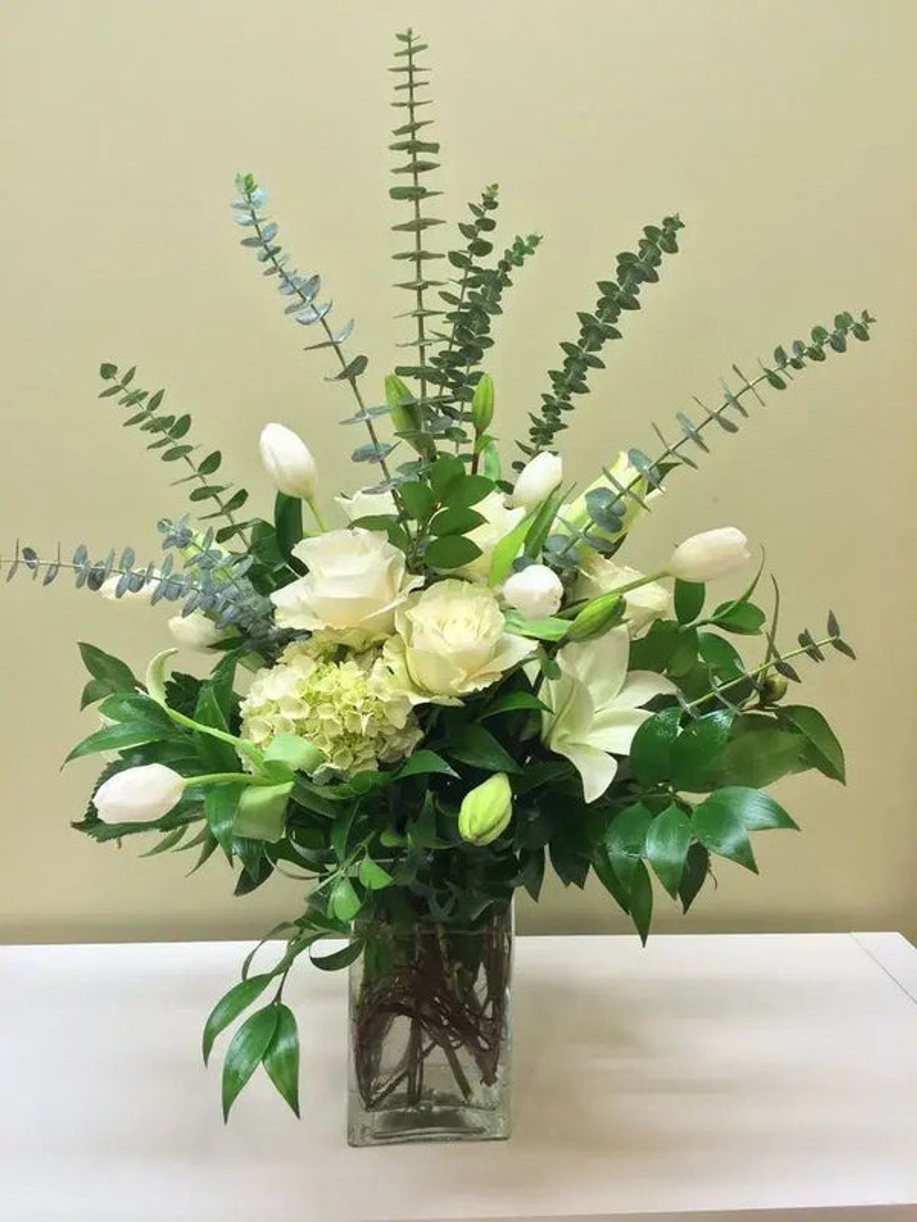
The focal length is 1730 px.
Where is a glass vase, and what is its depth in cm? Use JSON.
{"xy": [430, 1031], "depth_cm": 123.8}
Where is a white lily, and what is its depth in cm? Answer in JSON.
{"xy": [598, 706], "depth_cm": 116.0}
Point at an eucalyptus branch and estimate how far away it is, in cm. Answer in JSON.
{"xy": [176, 446], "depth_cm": 120.2}
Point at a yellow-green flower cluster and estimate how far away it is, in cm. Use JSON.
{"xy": [332, 707], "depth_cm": 108.8}
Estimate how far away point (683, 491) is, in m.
1.570
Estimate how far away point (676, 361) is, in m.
1.553
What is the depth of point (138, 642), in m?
1.562
